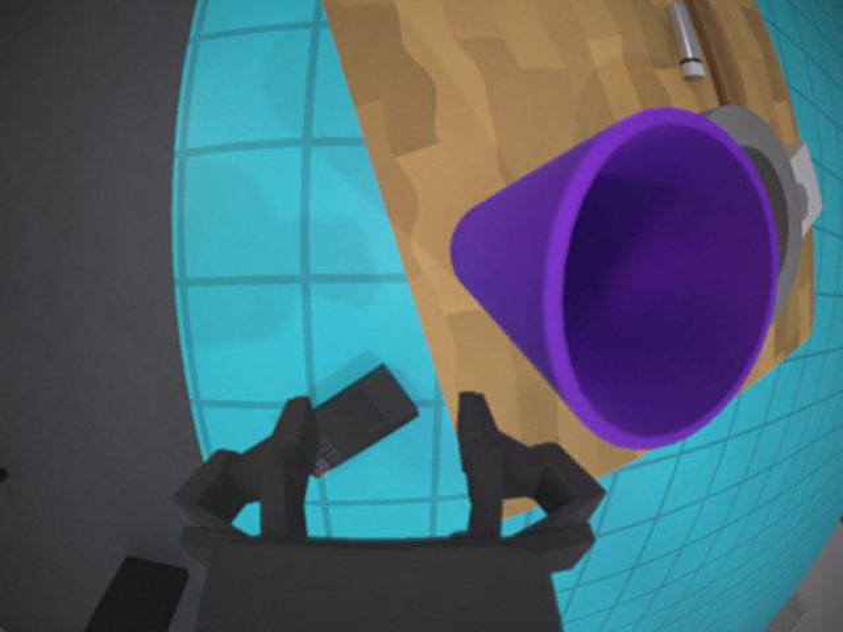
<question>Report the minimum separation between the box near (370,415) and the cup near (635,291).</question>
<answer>about 47 mm</answer>
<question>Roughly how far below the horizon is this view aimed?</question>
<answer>about 75°</answer>
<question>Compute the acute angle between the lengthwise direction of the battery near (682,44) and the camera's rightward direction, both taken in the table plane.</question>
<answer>about 85°</answer>
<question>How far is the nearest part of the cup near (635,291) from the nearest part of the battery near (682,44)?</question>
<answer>about 134 mm</answer>
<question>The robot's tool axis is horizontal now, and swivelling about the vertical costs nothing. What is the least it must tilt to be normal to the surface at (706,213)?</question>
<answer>about 5°</answer>
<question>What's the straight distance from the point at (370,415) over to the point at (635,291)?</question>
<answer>about 116 mm</answer>
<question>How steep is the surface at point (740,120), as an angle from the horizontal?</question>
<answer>about 0°</answer>
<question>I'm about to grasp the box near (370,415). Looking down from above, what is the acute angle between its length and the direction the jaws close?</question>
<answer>about 31°</answer>
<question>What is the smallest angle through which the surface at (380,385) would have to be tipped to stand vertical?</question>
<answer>about 89°</answer>
